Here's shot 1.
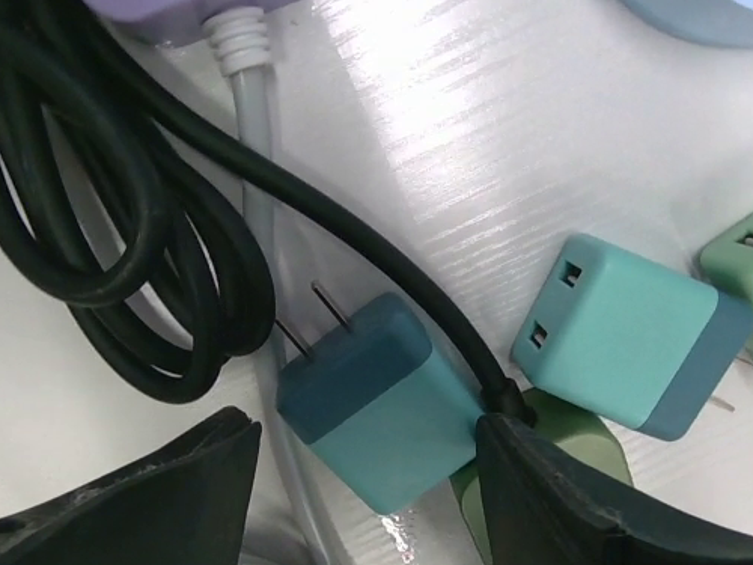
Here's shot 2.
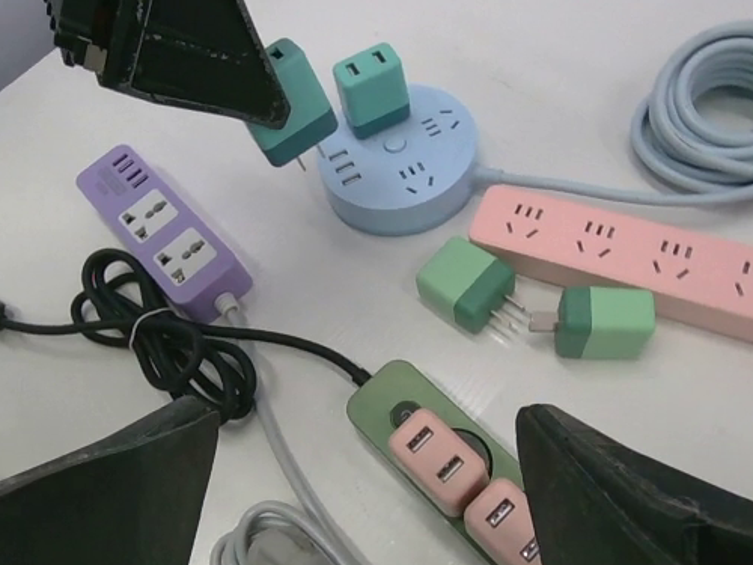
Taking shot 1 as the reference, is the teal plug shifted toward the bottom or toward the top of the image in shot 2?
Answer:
toward the top
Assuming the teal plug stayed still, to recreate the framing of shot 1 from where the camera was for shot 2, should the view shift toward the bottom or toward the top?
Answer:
toward the top
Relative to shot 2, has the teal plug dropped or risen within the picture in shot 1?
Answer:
dropped
